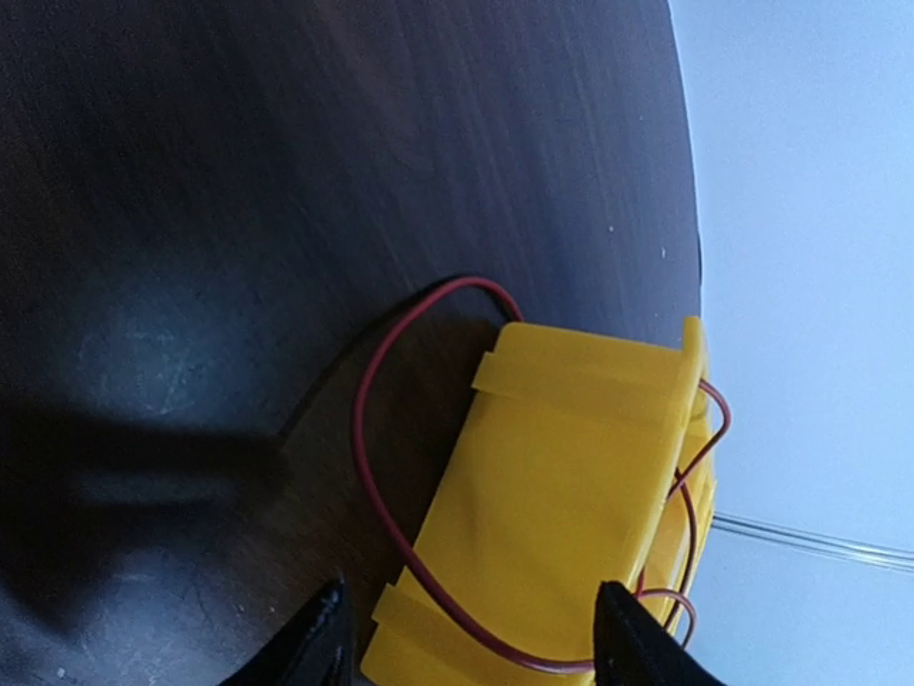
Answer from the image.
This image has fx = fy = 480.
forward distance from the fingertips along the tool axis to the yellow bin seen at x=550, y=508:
4.7cm
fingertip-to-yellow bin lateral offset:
right by 2.3cm
